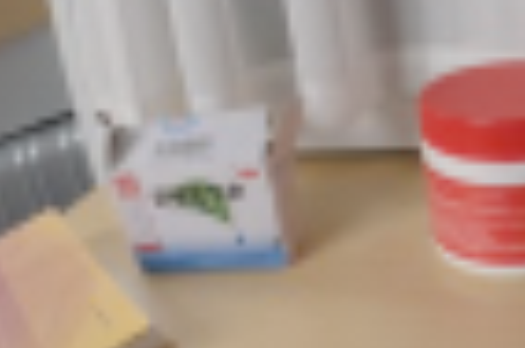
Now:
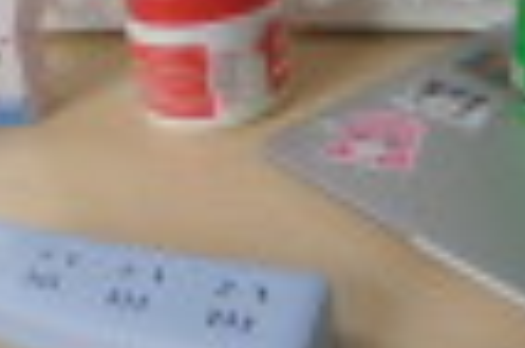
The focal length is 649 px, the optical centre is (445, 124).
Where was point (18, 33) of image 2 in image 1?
[270, 164]
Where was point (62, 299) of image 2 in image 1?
out of view
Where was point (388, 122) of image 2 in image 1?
out of view
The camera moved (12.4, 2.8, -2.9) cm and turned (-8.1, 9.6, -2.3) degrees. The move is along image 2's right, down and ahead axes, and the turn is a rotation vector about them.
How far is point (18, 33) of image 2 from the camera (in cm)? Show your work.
Match in image 1: (270, 164)
Lens distortion: too large to triangulate
Estimated depth ≈ 34.5 cm
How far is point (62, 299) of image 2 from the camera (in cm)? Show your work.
Match in image 1: out of view, so can't triangulate
Estimated depth ≈ 19.8 cm
